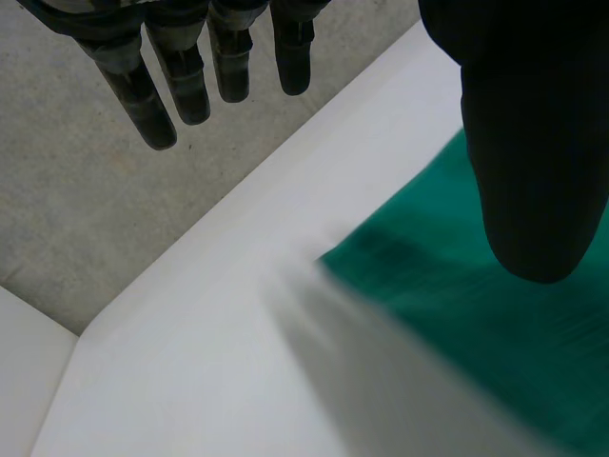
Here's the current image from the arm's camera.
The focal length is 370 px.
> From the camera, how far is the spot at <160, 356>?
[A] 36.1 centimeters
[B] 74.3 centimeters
A
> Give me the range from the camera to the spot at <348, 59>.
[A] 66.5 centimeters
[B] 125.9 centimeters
A
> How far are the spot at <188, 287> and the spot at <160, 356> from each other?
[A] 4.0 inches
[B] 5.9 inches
A
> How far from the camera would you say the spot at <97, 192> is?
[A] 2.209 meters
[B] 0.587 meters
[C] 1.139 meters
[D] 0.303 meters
B
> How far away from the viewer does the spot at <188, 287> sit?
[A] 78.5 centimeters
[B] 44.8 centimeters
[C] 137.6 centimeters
B
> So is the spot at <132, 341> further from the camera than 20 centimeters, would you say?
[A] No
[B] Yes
B
